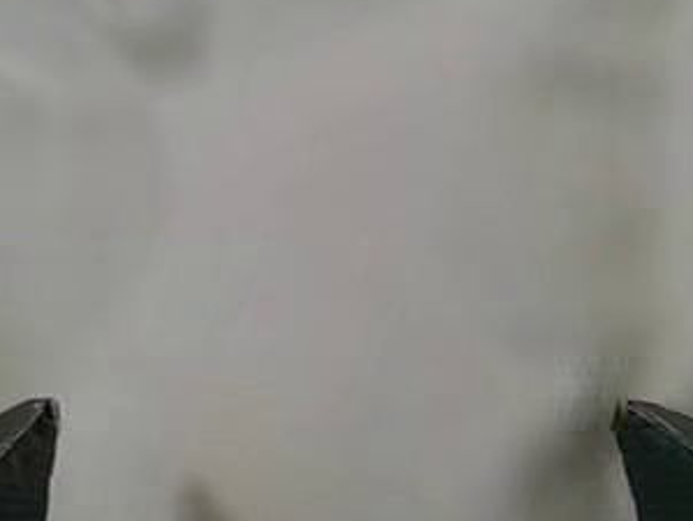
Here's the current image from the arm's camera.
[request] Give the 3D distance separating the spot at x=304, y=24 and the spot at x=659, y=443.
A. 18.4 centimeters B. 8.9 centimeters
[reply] B. 8.9 centimeters
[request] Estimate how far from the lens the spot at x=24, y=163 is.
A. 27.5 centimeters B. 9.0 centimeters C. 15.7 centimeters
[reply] C. 15.7 centimeters
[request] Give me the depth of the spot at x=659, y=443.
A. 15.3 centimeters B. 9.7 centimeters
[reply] B. 9.7 centimeters
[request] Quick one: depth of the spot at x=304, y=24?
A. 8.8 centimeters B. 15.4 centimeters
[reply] B. 15.4 centimeters
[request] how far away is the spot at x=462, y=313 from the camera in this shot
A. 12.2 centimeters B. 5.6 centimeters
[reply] A. 12.2 centimeters
